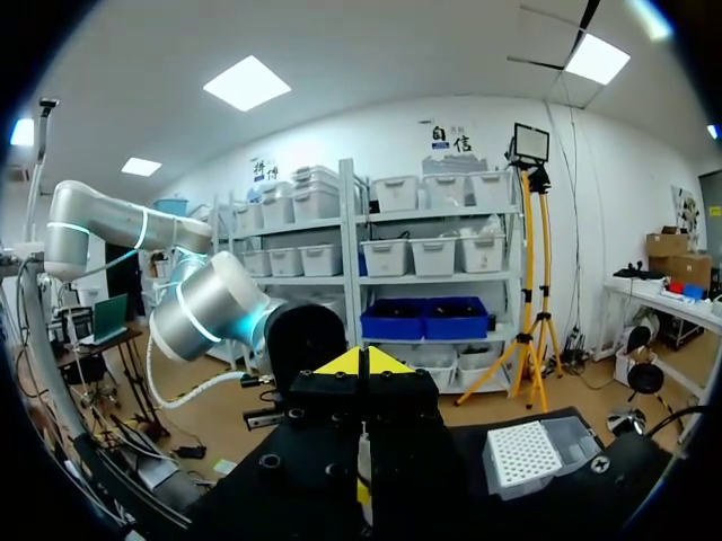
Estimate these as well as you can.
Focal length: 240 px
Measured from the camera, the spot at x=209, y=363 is 2.1 m away.
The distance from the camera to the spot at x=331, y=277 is 1.7 m.
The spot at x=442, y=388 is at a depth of 1.5 m.
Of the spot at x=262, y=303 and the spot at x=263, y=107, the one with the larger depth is the spot at x=263, y=107.
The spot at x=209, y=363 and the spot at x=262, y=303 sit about 2.6 m from each other.
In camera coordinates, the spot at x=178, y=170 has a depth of 2.7 m.
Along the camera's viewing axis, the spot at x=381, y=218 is 1.5 m out.
